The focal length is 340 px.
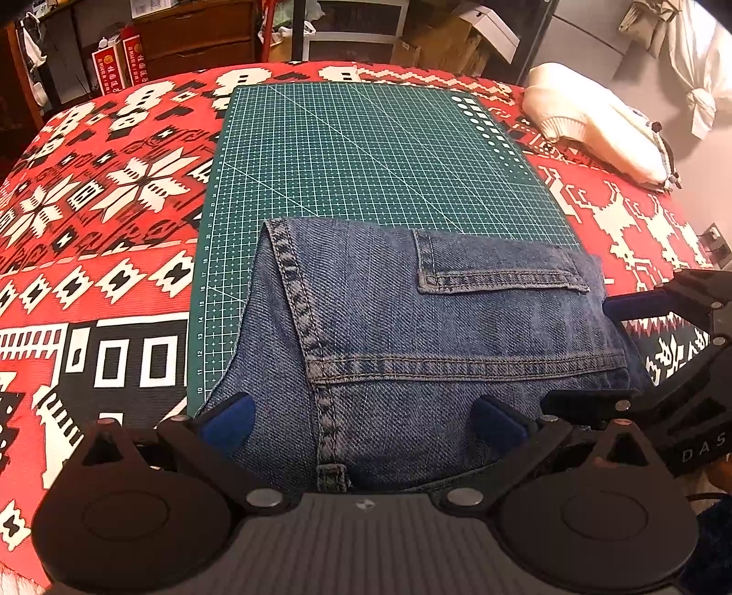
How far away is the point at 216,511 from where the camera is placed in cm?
5.2

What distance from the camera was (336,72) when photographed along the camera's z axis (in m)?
0.355

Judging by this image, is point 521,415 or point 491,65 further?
point 491,65

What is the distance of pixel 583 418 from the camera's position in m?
0.138

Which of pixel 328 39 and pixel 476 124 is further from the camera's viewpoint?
pixel 328 39

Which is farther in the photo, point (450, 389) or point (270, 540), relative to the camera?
point (450, 389)

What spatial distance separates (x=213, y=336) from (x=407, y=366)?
10.5 cm

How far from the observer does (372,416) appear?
0.137m

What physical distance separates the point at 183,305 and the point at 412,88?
36.3 centimetres

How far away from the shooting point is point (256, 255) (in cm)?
18.2

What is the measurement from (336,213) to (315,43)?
1.538 metres

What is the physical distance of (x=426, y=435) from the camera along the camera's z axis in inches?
5.45

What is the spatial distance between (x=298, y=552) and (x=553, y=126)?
46.8cm

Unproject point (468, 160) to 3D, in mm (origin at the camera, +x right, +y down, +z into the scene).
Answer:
(95, -147, 281)

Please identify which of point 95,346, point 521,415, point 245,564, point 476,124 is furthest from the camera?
point 476,124

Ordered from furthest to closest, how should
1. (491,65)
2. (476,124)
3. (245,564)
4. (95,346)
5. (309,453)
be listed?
(491,65)
(476,124)
(95,346)
(309,453)
(245,564)

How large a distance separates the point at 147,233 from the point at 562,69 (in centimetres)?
53.5

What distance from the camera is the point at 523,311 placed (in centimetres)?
17.3

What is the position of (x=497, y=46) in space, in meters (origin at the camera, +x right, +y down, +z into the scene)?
(0.546, -1.130, 0.994)

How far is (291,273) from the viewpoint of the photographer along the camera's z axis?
0.164 m

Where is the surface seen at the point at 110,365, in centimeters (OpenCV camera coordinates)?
(-14.8, 2.7, 15.6)

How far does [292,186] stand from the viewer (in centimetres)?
23.4

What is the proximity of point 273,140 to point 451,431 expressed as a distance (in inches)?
10.42
